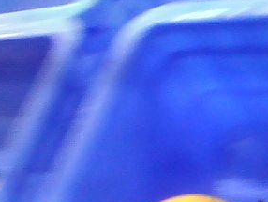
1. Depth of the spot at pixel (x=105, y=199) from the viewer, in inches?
about 11.0 in
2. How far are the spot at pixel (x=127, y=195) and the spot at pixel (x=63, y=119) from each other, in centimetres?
about 6.4 cm
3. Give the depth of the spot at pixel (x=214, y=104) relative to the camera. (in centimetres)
about 30.1 cm
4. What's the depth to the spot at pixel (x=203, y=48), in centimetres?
about 26.6 cm
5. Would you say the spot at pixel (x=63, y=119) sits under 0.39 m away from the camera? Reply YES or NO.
YES
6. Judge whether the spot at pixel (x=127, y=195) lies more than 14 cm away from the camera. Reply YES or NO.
YES
